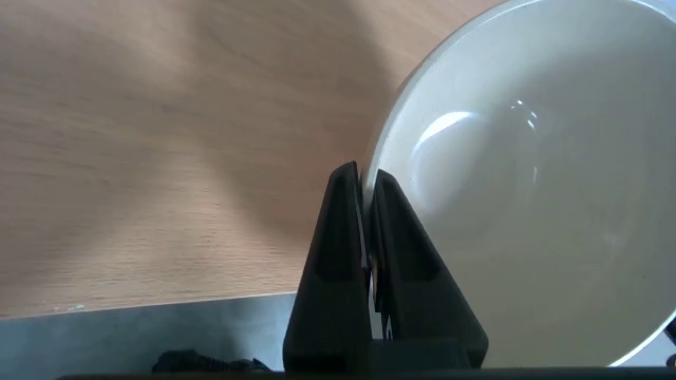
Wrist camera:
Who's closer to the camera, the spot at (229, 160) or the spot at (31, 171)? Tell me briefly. Looks like the spot at (31, 171).
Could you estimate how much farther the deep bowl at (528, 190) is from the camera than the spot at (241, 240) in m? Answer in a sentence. The deep bowl at (528, 190) sits 0.031 metres further back.
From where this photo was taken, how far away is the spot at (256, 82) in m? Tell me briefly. Approximately 0.157 metres.
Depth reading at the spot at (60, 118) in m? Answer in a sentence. The camera is 0.108 metres from the spot at (60, 118).
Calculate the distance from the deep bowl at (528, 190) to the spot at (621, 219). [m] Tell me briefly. Close to 0.040 metres.
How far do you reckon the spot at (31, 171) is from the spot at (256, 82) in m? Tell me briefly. 0.089 metres
